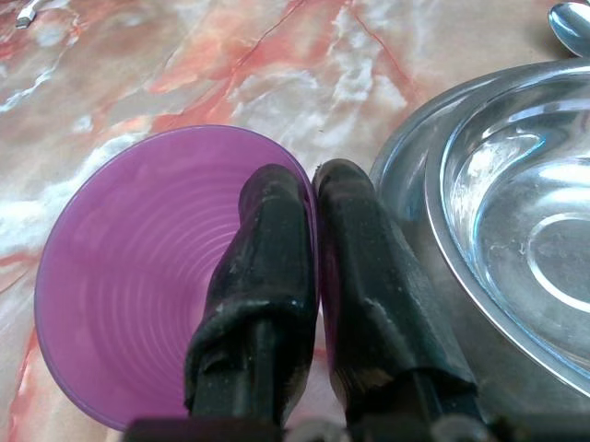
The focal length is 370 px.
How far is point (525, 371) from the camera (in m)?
0.098
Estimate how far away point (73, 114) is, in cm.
29.1
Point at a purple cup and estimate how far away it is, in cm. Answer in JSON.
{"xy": [140, 238], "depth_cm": 12.5}
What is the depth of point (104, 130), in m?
0.273
